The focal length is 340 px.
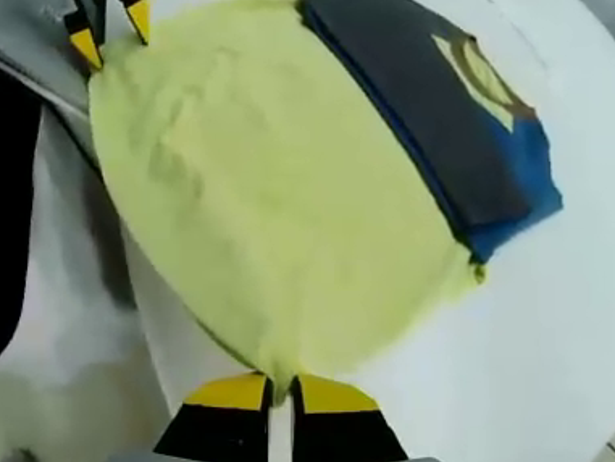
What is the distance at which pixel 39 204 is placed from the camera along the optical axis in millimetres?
193

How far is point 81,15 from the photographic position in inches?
8.44

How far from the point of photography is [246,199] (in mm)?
234

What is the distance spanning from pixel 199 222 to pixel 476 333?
0.727 feet

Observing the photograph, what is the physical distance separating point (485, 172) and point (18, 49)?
0.402 metres

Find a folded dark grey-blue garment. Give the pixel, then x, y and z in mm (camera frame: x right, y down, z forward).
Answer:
[436, 107], at (123, -113, 291)

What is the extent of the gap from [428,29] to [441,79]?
0.086m

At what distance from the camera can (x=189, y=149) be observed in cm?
23.8

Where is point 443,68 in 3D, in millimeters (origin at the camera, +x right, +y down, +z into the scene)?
(147, -167, 312)

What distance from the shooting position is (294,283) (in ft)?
0.729

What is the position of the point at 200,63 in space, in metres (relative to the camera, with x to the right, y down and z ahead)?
(-0.093, -0.149, 0.269)

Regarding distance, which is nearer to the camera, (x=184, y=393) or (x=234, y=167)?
(x=184, y=393)

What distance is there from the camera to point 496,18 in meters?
0.392

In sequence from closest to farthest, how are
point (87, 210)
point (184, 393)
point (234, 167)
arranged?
point (184, 393), point (234, 167), point (87, 210)

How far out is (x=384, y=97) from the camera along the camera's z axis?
0.285 meters

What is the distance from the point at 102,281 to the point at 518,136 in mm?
436

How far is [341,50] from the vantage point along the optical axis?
0.981 ft

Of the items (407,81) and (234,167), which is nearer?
(234,167)
